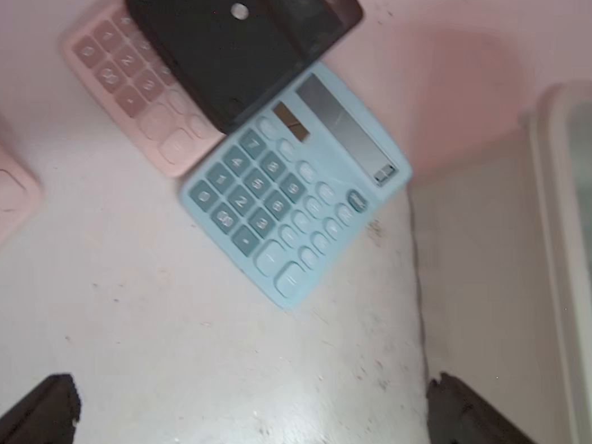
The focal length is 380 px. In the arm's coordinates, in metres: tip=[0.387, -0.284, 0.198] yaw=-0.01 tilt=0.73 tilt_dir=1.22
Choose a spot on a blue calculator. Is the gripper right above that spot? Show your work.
Blue calculator: pixel (291, 192)
Spot straight below the gripper: (174, 316)
Gap right in the picture ≈ 0.079 m
Gap up in the picture ≈ 0.083 m
Picture right, in the arm's axes = (cos(yaw), sin(yaw)) = (cos(-0.01), sin(-0.01)) = (1.000, -0.010)
Picture up, in the arm's axes = (-sin(yaw), cos(yaw)) = (0.010, 1.000)
Move = gap right * picture right + gap up * picture up = 0.079 * (1.000, -0.010) + 0.083 * (0.010, 1.000) = (0.080, 0.082) m
Goal = tip + move = (0.387, -0.284) + (0.080, 0.082) = (0.467, -0.202) m
Length of the move = sqrt(0.080^2 + 0.082^2) = 0.115 m
Lined up (within 0.02 m)? 0.115 >= 0.02, so no
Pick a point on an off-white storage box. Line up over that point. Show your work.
Off-white storage box: pixel (555, 262)
Spot straight below the gripper: (174, 316)
Gap right in the picture ≈ 0.184 m
Gap up in the picture ≈ 0.032 m
Picture right, in the arm's axes = (cos(yaw), sin(yaw)) = (cos(-0.01), sin(-0.01)) = (1.000, -0.010)
Picture up, in the arm's axes = (-sin(yaw), cos(yaw)) = (0.010, 1.000)
Move = gap right * picture right + gap up * picture up = 0.184 * (1.000, -0.010) + 0.032 * (0.010, 1.000) = (0.184, 0.030) m
Goal = tip + move = (0.387, -0.284) + (0.184, 0.030) = (0.571, -0.254) m
Length of the move = sqrt(0.184^2 + 0.030^2) = 0.186 m
Lined up to begin with (within 0.02 m)? 0.186 >= 0.02, so no
